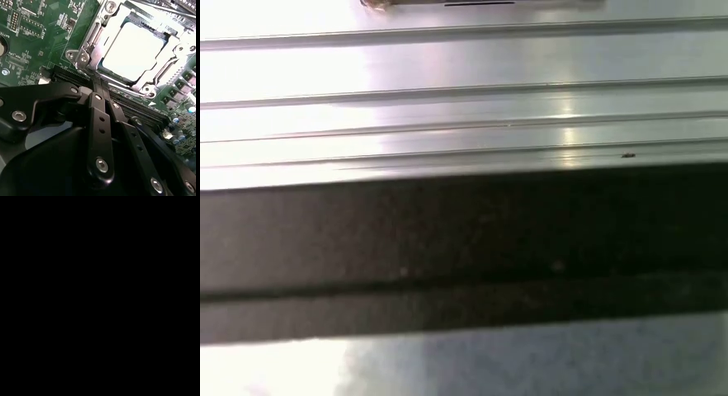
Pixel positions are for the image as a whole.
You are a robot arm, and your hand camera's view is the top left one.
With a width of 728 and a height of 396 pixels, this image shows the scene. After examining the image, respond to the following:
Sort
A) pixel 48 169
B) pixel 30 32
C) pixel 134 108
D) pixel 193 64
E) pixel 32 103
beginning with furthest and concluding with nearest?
1. pixel 134 108
2. pixel 193 64
3. pixel 30 32
4. pixel 32 103
5. pixel 48 169

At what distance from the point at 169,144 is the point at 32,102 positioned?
0.658 feet

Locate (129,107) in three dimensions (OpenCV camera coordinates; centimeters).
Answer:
(3.5, 1.1, 18.4)

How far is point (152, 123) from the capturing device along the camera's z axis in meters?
0.195

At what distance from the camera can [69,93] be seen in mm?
105

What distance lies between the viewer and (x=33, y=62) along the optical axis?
6.02 inches

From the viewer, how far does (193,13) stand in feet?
0.433

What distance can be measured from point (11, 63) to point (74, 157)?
0.415ft

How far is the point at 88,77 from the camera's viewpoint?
16.2cm

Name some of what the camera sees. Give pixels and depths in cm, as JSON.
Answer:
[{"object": "cpu", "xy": [135, 51], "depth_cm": 14.2}]

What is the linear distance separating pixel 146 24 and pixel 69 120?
3.83 inches

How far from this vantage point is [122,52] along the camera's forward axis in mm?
142

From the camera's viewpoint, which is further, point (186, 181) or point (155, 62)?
point (155, 62)

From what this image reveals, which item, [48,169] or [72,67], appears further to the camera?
[72,67]

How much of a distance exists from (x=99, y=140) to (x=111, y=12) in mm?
100

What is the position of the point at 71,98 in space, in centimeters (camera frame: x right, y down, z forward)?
(-1.7, 0.0, 10.4)

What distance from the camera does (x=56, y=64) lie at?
0.506ft

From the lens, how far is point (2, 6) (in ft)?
0.409
